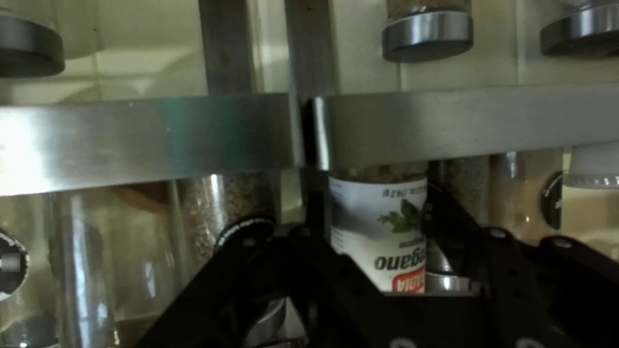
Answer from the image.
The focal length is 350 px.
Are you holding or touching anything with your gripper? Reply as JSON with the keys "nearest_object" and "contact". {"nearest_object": "jar with a white oregano label", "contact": "unclear"}
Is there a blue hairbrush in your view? No, there is no blue hairbrush in view.
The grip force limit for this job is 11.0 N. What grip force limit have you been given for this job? The grip force limit is 11.0 N.
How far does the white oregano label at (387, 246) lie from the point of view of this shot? Around 14.4 cm.
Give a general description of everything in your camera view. The view shows a metal rack with shiny horizontal bars holding several clear jars, some filled with what look like dried herbs or spices. The printing on one jar's white label appears upside down in the image. Your black gripper parts are visible along the bottom, and a pale tiled surface is behind the rack.
